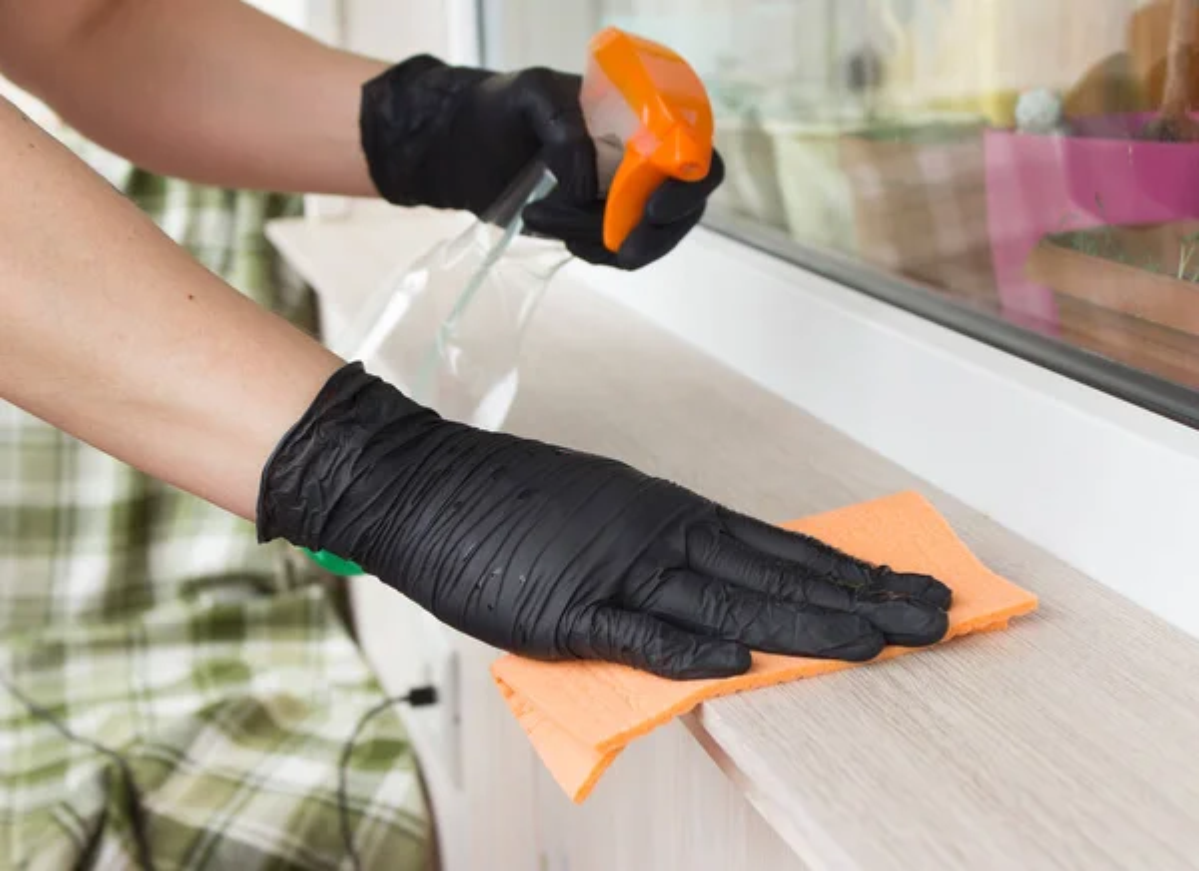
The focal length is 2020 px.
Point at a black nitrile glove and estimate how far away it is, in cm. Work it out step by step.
Position in the image: (570, 544)
Edge pixels: (270, 460), (936, 640)
Size in pixels = √((936 − 270)² + (640 − 460)²) = 690 px
Physical size ≈ 19.7 cm
Distance = focal length × physical size / size in pixels = 2020 × 19.7 / 690 = 57.7 cm
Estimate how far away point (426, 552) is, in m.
0.583
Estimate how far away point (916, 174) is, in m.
0.780
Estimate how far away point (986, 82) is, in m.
0.717
